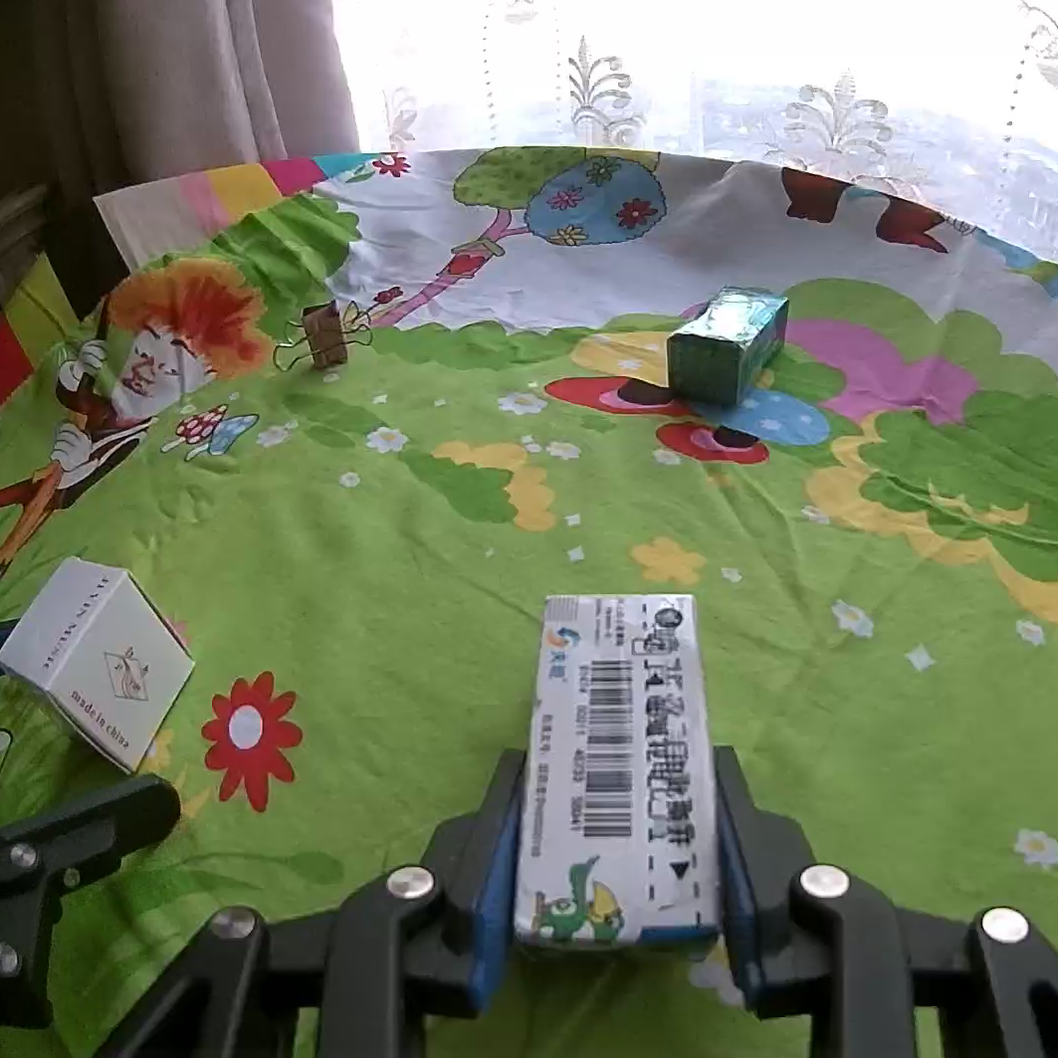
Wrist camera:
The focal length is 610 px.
To pick up the white box seen at column 618, row 863, how wide is it across, in m? Answer: 0.031
What is the distance between the camera and the teal foil-wrapped box seen at column 718, row 355, in m? Answer: 0.209
